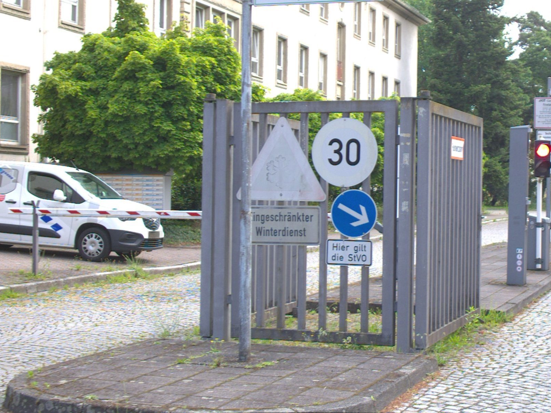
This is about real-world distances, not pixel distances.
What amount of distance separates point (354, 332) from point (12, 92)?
19.6m

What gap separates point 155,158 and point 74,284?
27.9 ft

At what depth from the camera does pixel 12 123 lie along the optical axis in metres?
29.6

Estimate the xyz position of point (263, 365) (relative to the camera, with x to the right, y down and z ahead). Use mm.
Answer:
(-88, 1188, 8879)

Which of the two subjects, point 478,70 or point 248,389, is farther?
point 478,70

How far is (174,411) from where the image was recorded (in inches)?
277

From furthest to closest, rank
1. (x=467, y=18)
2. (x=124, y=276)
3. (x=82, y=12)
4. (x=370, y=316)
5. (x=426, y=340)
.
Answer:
(x=467, y=18), (x=82, y=12), (x=124, y=276), (x=370, y=316), (x=426, y=340)

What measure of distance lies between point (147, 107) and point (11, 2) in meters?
5.86

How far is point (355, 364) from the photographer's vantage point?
9506 mm

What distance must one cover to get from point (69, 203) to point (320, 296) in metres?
7.96

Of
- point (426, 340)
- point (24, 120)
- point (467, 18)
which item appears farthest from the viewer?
point (467, 18)

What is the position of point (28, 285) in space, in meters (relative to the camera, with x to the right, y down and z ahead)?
(-3.62, 1.14, 17.36)

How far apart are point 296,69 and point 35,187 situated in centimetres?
2857

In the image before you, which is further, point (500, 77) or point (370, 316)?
point (500, 77)

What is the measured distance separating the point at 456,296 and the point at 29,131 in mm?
21528

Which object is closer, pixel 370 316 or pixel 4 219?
pixel 370 316

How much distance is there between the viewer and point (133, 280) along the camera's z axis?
2001 centimetres

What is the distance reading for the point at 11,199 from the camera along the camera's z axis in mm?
22792

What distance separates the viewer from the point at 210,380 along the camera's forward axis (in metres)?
8.17

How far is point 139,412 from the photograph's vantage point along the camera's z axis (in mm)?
6976

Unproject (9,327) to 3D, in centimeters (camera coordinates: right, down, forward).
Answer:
(-283, 128, 1260)

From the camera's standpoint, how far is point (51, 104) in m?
27.0

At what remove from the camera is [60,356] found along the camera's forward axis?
34.2ft
